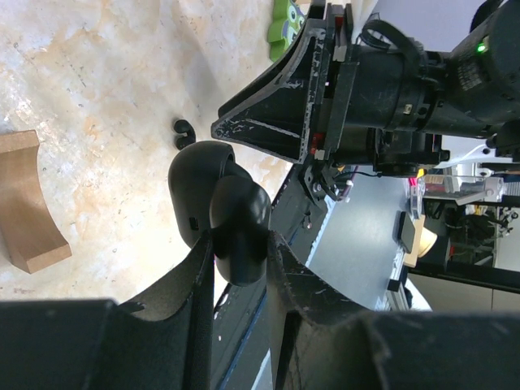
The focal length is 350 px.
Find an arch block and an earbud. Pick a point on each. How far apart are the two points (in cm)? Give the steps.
Arch block: at (19, 199), depth ≈ 19.7 cm
Earbud: at (182, 134), depth ≈ 30.1 cm
Gap in the image plane ≈ 9.3 cm
Depth gap = 30.1 - 19.7 = 10.4 cm
Distance = sqrt(gap in the image plane^2 + depth gap^2) = sqrt(9.3^2 + 10.4^2) = 14.0 cm
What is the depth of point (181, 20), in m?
0.29
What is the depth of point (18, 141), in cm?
18.1
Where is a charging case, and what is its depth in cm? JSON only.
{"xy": [214, 191], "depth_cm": 12.8}
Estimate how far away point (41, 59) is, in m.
0.21
